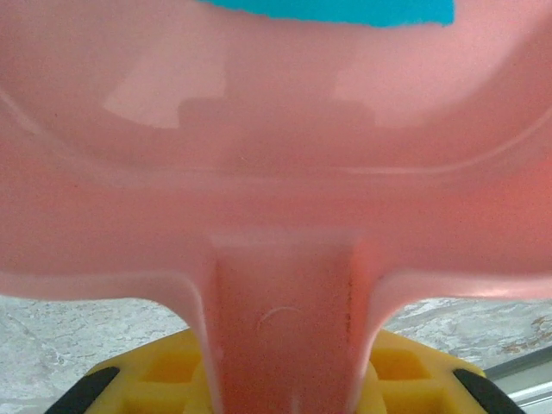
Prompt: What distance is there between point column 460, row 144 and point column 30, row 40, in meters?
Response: Around 0.092 m.

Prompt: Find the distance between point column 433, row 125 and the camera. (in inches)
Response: I'd estimate 2.9 in.

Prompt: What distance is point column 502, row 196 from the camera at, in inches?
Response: It's 2.5 in away.

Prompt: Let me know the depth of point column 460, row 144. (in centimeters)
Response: I'd say 7.3 cm.

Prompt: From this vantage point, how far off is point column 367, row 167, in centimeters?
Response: Close to 7.4 cm.

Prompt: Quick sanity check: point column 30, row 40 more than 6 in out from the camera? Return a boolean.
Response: false

